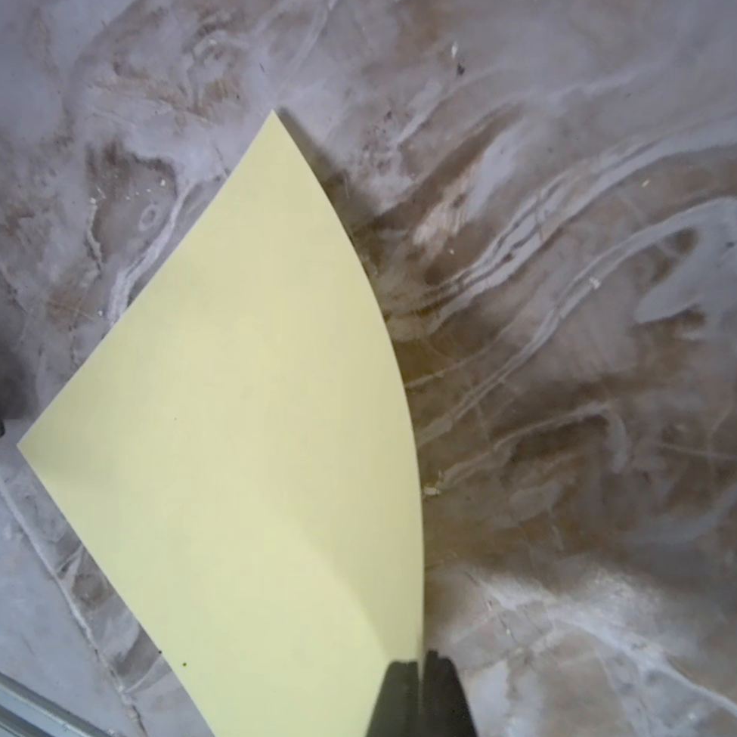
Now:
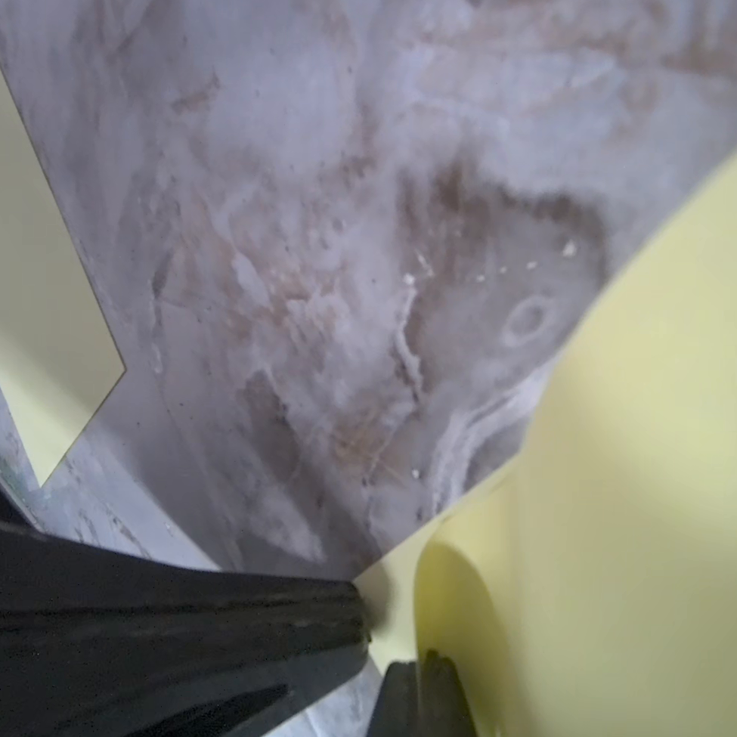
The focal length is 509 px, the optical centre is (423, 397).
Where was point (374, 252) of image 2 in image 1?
[73, 187]
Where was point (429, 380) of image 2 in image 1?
[105, 255]
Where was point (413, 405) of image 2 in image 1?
[97, 271]
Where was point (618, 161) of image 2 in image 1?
[176, 145]
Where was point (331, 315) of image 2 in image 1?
[48, 225]
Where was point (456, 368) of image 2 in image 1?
[118, 246]
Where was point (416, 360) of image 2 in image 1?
[98, 245]
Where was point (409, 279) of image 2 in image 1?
[93, 200]
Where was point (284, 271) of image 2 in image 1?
[17, 200]
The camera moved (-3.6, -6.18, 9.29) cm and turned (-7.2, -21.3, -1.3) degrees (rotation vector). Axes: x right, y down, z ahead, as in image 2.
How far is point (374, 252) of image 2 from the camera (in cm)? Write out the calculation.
Match in image 1: (73, 187)
Lens distortion: small, but non-square pixels can throw off triangulation
Estimated depth ≈ 8.6 cm
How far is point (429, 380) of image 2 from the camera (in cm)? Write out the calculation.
Match in image 1: (105, 255)
Lens distortion: small, but non-square pixels can throw off triangulation
Estimated depth ≈ 8.5 cm
